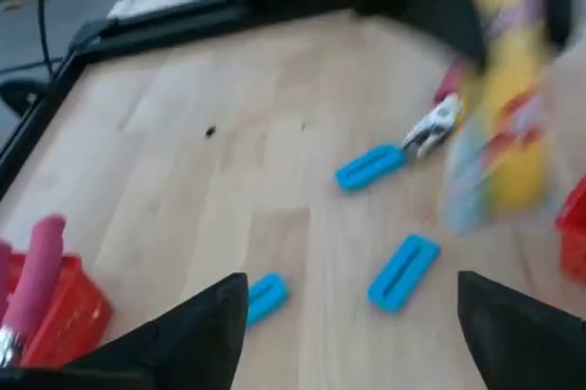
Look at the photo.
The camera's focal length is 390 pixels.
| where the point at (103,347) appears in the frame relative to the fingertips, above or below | Below. |
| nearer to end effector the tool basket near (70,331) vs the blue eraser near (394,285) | The blue eraser. |
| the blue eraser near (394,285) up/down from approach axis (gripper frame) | 64 mm down. |
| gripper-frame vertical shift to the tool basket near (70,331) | 98 mm down. |
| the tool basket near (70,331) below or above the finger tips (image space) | Below. |
